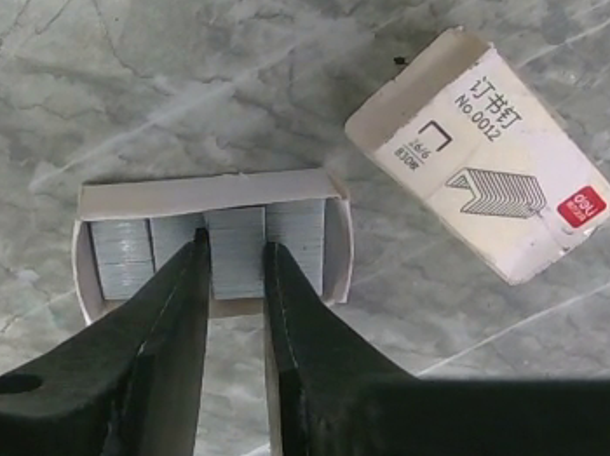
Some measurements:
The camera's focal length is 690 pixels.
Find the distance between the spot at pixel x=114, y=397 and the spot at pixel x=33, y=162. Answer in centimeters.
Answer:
About 9 centimetres.
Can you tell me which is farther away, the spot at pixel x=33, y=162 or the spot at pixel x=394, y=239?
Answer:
The spot at pixel x=394, y=239.
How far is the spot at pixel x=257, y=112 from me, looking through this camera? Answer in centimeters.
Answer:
About 14 centimetres.
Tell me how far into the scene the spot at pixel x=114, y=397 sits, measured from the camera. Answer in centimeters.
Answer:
About 7 centimetres.
